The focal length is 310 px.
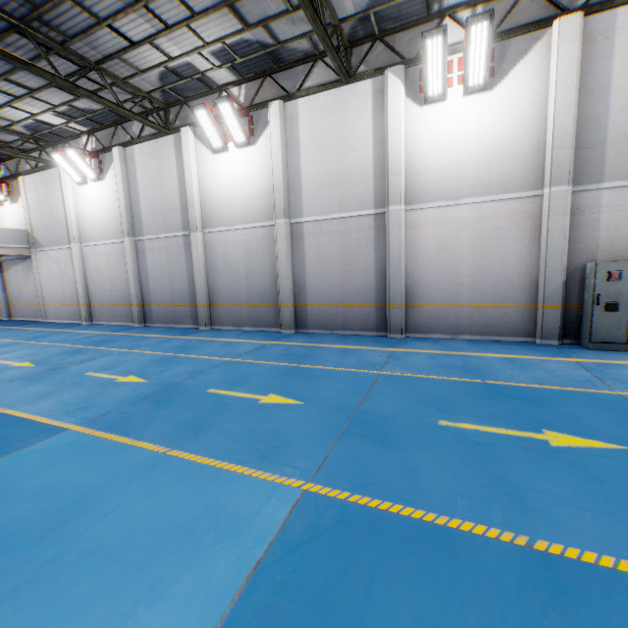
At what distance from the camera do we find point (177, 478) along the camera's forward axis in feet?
11.7

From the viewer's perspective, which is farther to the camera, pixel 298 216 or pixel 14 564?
pixel 298 216

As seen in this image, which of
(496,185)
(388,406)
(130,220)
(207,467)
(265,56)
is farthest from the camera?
(130,220)

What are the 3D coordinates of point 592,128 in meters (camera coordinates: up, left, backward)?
(4.60, -6.88, -7.77)

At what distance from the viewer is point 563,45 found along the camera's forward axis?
299 inches

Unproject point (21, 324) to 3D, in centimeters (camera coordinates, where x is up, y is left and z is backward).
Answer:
(-58, 1635, -1753)

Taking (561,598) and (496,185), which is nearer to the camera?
(561,598)

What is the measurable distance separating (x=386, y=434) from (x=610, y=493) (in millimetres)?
2279

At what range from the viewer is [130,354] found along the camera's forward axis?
9438 millimetres

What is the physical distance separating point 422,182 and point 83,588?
414 inches

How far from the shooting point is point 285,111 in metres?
10.8

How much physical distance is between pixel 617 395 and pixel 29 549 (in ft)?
25.9

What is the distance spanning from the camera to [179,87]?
38.2ft

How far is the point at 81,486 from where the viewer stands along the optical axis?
3.49 meters

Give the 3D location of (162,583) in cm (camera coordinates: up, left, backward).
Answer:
(-201, 113, -235)

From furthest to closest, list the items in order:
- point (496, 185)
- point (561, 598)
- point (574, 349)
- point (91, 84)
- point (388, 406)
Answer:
1. point (91, 84)
2. point (496, 185)
3. point (574, 349)
4. point (388, 406)
5. point (561, 598)

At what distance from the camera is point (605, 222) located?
7.91m

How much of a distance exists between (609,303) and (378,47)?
9.51 meters

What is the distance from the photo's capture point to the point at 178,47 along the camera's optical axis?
9.59 meters

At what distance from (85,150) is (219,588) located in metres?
17.8

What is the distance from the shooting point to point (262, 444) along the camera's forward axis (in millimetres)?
4176

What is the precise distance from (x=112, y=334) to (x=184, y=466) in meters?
11.7

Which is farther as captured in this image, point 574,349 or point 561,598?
point 574,349
